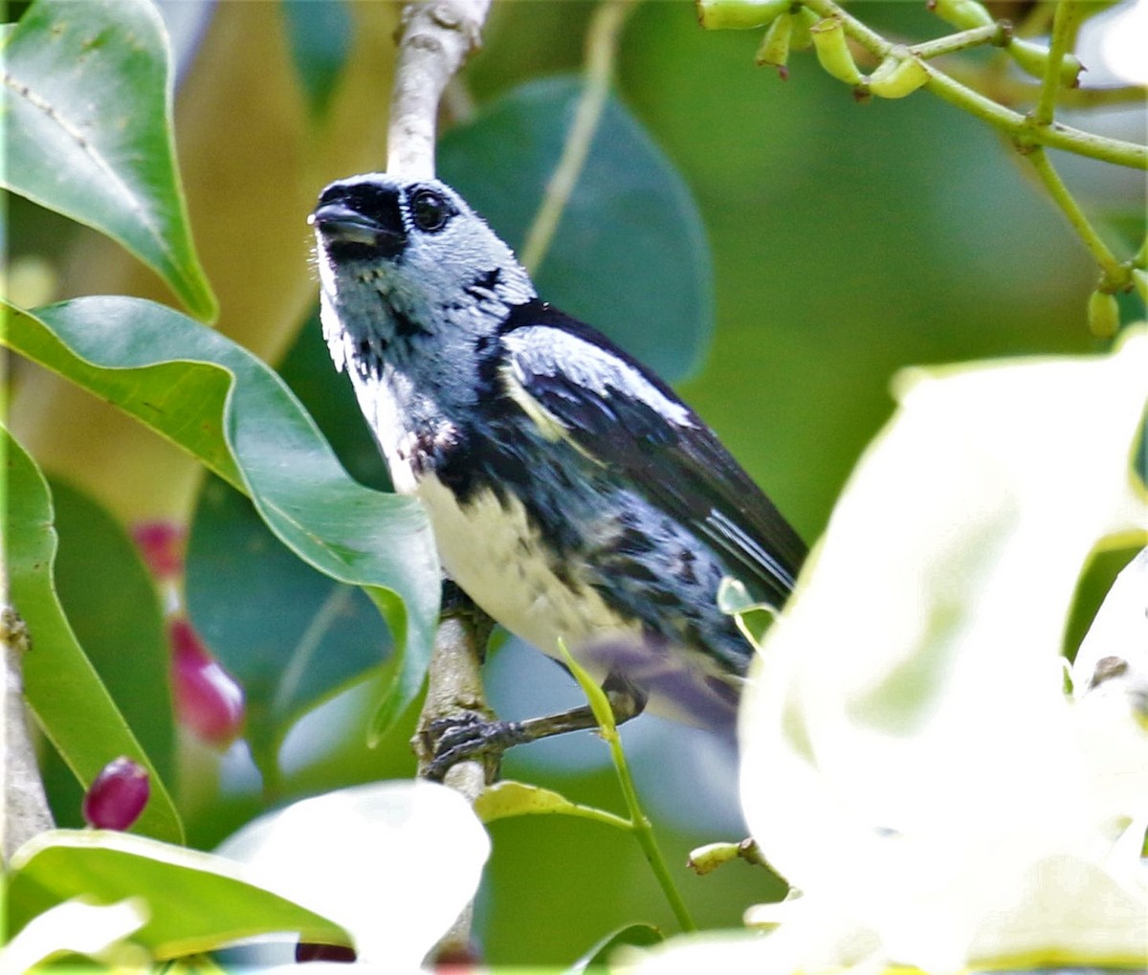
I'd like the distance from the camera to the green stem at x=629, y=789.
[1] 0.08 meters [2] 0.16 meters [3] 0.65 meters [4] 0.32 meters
4
